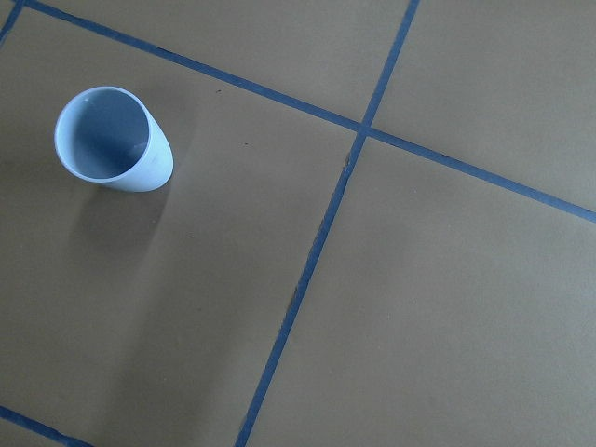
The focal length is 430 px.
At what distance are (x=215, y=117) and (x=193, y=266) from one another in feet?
0.516

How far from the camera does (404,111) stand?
456mm

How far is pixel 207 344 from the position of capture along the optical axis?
42.6 centimetres

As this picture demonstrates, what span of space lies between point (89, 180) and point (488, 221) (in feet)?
1.231

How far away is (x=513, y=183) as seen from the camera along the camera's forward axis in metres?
0.447

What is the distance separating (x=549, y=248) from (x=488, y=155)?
0.114 meters

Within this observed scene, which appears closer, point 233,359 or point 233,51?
point 233,359

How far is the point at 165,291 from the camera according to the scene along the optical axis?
16.99 inches

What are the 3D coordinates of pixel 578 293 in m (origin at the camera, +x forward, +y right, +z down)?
(0.435, 0.283, 0.073)

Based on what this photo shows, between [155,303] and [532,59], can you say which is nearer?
[155,303]

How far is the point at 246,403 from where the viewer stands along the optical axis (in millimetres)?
420

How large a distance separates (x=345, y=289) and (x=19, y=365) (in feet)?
1.087

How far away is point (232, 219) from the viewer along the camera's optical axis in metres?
0.441

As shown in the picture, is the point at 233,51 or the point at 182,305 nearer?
the point at 182,305

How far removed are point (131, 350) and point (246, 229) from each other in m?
0.164

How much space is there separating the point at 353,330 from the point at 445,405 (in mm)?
115

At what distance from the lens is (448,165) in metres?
0.449

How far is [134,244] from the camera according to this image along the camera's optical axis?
43.7 cm

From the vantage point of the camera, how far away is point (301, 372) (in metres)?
0.424

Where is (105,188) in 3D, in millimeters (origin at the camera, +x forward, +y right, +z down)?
(443, -199, -35)

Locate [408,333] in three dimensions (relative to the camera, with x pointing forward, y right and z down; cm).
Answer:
(42.9, 10.9, 11.1)
